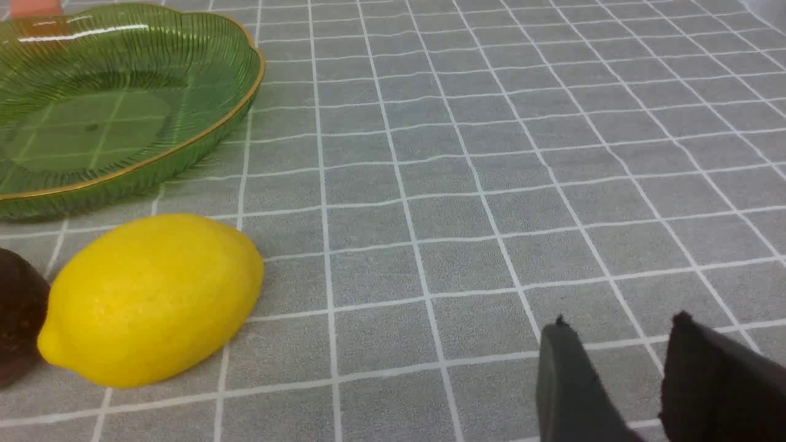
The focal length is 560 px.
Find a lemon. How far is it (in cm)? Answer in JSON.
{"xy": [150, 297], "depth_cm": 21.3}
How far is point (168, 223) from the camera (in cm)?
24.3
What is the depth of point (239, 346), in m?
0.256
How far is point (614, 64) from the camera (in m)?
0.467
